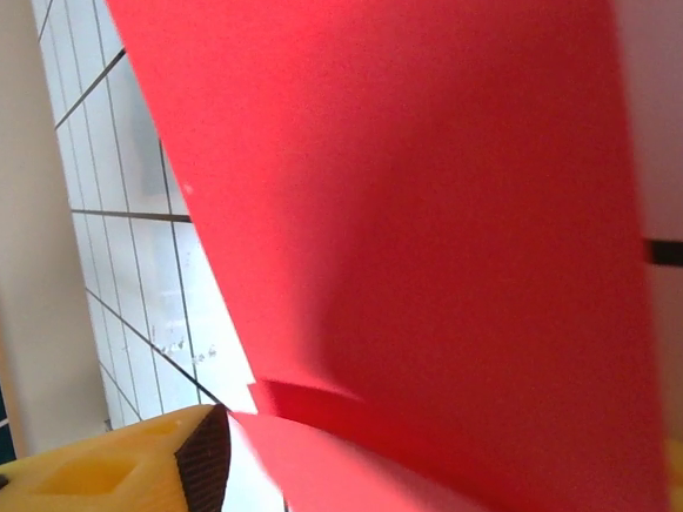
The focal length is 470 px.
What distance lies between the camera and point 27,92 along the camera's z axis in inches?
23.37

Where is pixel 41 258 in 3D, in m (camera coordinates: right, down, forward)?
(-0.396, 0.004, 0.617)

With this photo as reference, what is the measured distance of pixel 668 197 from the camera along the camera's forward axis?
2.67 inches

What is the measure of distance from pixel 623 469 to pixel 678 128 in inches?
2.02

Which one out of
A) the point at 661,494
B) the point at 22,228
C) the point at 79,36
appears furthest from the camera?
the point at 22,228

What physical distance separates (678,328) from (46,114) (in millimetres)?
717

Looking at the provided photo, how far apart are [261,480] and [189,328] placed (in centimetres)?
9.7

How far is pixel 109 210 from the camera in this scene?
1.288ft

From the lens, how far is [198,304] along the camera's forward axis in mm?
250

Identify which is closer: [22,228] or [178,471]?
[178,471]

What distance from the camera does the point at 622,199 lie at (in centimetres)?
7.1

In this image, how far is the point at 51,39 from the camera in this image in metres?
0.479

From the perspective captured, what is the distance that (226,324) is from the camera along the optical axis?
0.223 metres

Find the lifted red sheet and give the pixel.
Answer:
(422, 228)

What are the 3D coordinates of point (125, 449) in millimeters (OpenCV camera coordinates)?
(-34, 30, 72)

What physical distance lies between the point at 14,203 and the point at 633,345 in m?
0.705

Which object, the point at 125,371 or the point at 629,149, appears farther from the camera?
the point at 125,371

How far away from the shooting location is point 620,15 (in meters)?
0.069
